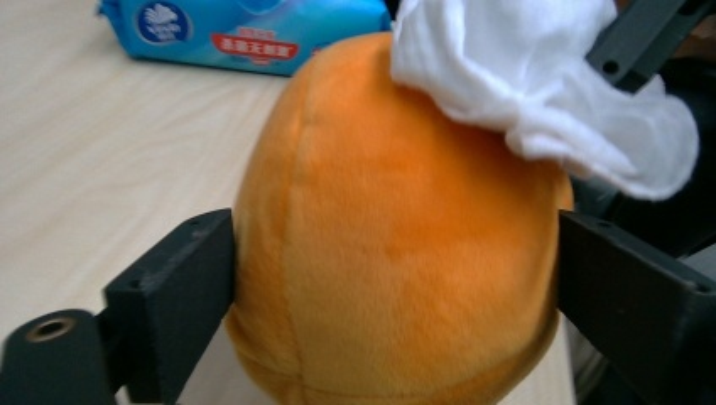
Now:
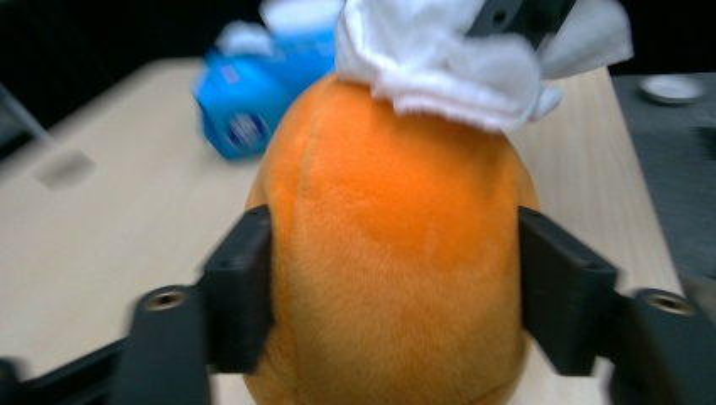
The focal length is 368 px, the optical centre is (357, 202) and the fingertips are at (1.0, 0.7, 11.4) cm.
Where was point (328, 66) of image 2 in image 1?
out of view
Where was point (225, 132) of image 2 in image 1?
[136, 18]
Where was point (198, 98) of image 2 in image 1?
out of view
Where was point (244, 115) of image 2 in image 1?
[164, 8]
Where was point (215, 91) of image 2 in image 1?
out of view
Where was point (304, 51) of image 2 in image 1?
out of view
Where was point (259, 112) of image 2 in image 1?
[187, 8]
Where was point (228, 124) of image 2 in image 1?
[142, 12]
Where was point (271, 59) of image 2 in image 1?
out of view
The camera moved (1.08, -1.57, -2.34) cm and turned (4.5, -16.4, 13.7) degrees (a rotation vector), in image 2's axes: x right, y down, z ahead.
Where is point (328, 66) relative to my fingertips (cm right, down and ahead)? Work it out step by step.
Same point in image 1: out of view, so can't triangulate
Estimated depth: about 29.2 cm
Right of the camera = (x - centre x) * depth / focal length = (328 - 357) * 29.2 / 368 = -2.3 cm
Down from the camera = (y - centre y) * depth / focal length = (66 - 202) * 29.2 / 368 = -10.8 cm
From the fingertips = (right, down, depth) - fingertips = (-2.3, -10.8, 29.2) - (1.0, 0.7, 11.4) = (-3.3, -11.5, 17.8) cm
Is that point where the fingertips would close? no
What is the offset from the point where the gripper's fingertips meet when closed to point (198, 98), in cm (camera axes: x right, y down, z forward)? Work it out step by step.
Same point in image 1: out of view, so can't triangulate
Estimated depth: about 29.9 cm
Right of the camera: about -13.1 cm
Down from the camera: about -8.5 cm
From the fingertips = (right, down, depth) - fingertips = (-13.1, -8.5, 29.9) - (1.0, 0.7, 11.4) = (-14.1, -9.2, 18.5) cm
Is that point where the fingertips would close? no
